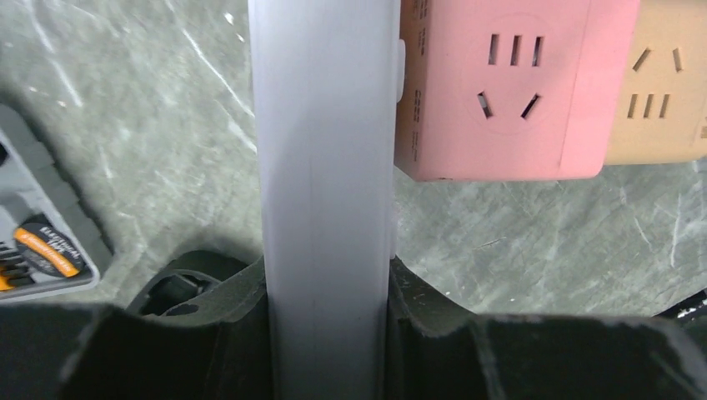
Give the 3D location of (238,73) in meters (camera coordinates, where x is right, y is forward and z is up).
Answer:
(-0.059, 0.187, 0.067)

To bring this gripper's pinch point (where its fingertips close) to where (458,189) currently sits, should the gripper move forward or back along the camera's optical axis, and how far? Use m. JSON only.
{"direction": "forward", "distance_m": 0.061}

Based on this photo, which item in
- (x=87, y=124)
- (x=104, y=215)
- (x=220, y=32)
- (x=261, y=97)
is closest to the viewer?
(x=261, y=97)

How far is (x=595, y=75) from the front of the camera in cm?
9.8

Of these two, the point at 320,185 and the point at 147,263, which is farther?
the point at 147,263

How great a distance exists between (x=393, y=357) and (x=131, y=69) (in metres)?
0.197

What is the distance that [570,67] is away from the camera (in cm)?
9.7

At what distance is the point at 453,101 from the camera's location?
97 millimetres

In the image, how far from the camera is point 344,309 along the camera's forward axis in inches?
3.49

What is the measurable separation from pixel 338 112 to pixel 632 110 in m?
0.106

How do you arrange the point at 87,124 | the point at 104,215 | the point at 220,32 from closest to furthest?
the point at 220,32 → the point at 87,124 → the point at 104,215

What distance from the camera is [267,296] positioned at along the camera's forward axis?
8.9 centimetres

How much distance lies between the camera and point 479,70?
0.095 meters

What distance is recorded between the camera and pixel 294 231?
3.26 inches

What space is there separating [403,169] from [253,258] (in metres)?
0.163

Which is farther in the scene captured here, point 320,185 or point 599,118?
point 599,118

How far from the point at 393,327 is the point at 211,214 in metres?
0.175

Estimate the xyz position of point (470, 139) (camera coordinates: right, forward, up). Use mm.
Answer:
(33, 101, 18)

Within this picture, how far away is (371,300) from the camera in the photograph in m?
0.089

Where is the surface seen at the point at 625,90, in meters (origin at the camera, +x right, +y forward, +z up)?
(0.089, 0.116, 0.036)

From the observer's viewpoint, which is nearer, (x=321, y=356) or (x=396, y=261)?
(x=321, y=356)

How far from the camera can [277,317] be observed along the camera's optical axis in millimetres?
90

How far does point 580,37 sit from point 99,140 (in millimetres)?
239

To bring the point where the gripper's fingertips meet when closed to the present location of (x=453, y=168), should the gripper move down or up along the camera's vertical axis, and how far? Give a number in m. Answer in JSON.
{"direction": "up", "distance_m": 0.027}

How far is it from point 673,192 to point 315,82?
23.0 cm

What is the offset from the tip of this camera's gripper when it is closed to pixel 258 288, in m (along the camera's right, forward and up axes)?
(-0.018, -0.059, -0.004)

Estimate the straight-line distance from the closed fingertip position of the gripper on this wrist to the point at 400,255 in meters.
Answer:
0.093
